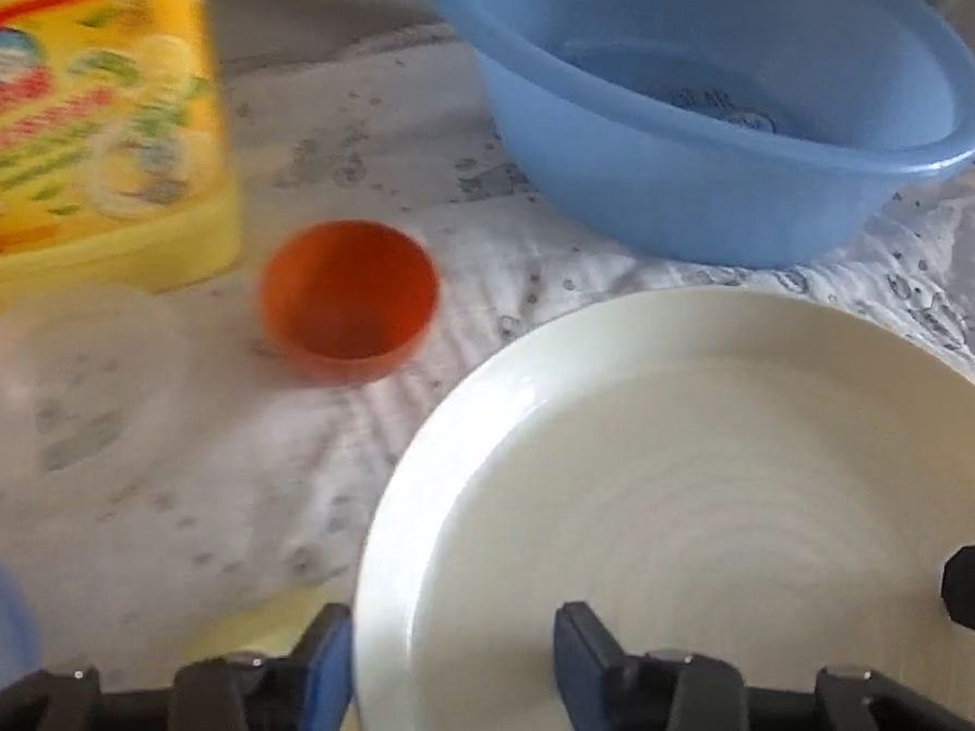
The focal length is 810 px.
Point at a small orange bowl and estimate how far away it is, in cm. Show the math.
Pixel: (350, 300)
Endpoints: (256, 302), (438, 302)
Size in pixels = 438 − 256 = 182 px
True size ≈ 6.6 cm
Distance from the camera = focal length × true size ÷ size in pixels = 810 × 6.6 ÷ 182 = 29.4 cm
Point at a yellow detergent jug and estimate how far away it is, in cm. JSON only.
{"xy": [32, 66], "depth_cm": 24.7}
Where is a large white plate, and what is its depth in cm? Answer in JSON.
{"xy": [719, 491], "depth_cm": 18.1}
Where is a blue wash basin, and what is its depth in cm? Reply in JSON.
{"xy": [708, 76], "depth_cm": 44.3}
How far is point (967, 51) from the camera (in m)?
0.317
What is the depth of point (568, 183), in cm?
34.2
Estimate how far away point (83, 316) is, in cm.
29.8
